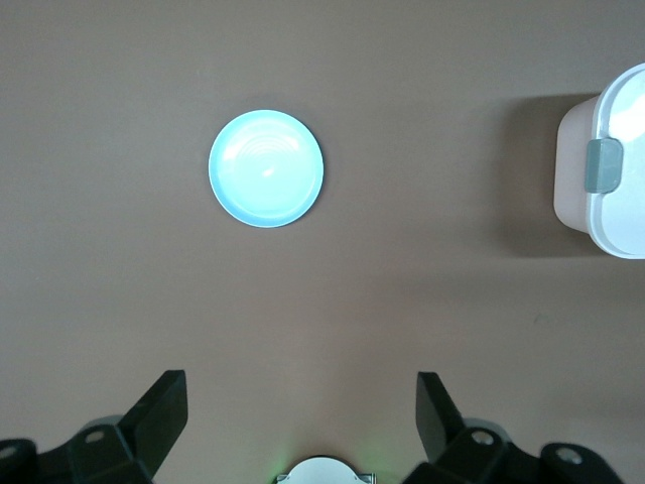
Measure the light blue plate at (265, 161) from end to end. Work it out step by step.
Real size ≈ 18.4 cm
Edges: (266, 110), (266, 227)
Size in pixels = 227 - 110 = 117 px
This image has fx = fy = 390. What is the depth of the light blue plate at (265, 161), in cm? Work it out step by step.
Distance from the camera = focal length · real size / size in pixels = 390 · 18.4 / 117 = 61.3 cm
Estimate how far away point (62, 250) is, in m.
0.677
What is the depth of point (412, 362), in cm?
69.1
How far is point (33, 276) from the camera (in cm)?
68.8
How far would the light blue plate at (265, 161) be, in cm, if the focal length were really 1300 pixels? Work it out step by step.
Distance from the camera = focal length · real size / size in pixels = 1300 · 18.4 / 117 = 204.4 cm
